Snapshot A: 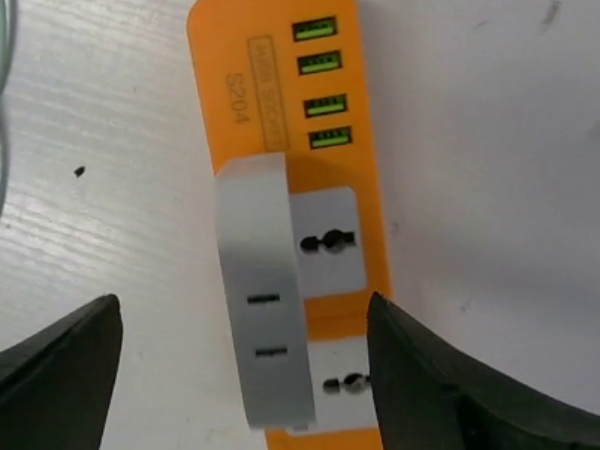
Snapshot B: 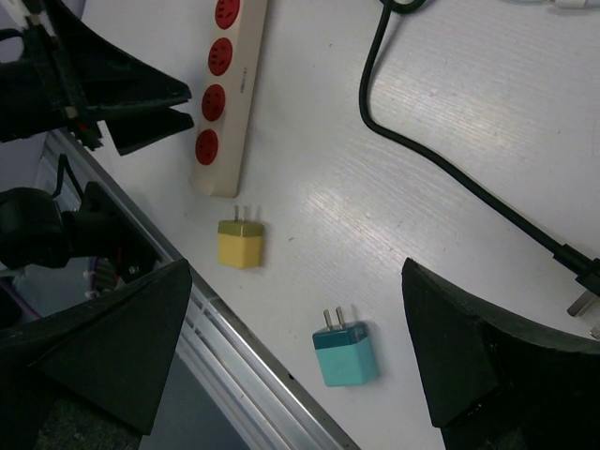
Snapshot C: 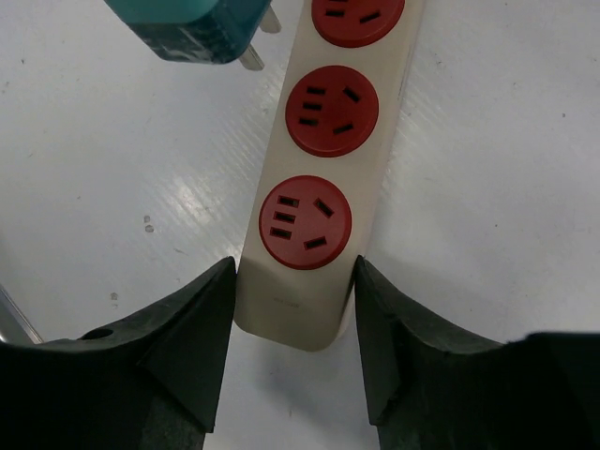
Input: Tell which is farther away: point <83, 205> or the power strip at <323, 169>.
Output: point <83, 205>
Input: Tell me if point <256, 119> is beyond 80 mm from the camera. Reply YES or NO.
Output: YES
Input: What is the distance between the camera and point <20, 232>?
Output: 195 mm
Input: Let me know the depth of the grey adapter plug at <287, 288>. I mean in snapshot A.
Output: 126 mm
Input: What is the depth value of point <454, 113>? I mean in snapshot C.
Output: 169 mm
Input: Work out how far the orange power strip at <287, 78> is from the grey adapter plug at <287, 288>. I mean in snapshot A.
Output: 69 mm
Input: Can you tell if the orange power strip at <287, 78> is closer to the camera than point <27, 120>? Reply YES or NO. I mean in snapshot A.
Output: YES
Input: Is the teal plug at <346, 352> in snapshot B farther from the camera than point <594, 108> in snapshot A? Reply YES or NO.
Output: YES
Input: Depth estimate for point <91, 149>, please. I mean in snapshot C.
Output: 192 mm
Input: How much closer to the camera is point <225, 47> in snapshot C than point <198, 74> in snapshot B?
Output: 360 mm
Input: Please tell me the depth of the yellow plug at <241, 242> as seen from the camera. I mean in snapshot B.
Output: 352 mm
